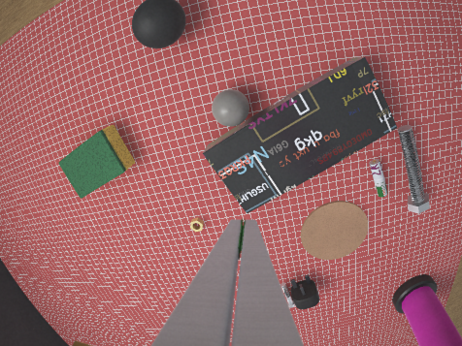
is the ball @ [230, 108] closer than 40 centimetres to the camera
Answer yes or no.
yes

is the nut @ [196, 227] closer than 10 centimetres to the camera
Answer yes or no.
no

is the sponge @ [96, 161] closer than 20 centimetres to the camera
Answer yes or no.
no

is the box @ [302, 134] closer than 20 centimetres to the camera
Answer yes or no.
no

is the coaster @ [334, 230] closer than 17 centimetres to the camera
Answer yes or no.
no

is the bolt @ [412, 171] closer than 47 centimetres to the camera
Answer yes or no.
yes

